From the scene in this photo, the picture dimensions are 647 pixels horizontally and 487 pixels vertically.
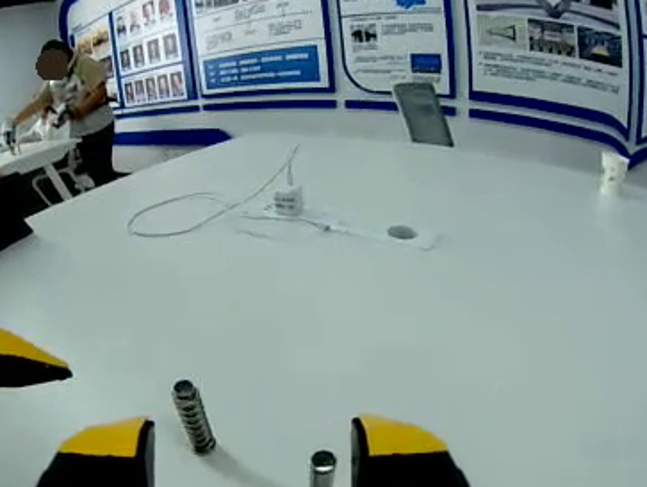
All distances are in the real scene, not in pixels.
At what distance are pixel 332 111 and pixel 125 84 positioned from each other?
228.3 centimetres

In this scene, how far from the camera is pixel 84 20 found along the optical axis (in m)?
3.00

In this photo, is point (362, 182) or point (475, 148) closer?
point (362, 182)

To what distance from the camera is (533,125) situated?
1.76 m

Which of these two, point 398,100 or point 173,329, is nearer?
point 173,329

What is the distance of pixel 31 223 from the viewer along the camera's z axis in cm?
57.7

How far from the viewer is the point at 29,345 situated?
138mm

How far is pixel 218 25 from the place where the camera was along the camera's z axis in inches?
94.01

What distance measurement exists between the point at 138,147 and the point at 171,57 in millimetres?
1150

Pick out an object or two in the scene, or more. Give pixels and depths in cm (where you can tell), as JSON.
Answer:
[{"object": "bare pin", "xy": [319, 482], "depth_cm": 14.3}, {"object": "table", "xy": [605, 341]}]

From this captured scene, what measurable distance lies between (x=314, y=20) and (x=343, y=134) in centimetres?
77.2

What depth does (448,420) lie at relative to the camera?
22.4 centimetres

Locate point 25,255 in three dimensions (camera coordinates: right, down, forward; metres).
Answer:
(-0.455, 0.020, 0.446)

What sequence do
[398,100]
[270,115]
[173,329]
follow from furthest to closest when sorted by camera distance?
[270,115]
[398,100]
[173,329]

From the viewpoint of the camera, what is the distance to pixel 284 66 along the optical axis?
2328 millimetres

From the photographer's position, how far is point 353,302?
1.151 feet

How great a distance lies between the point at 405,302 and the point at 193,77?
2.98 m

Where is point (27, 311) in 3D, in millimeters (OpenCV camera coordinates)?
(-328, 79, 321)
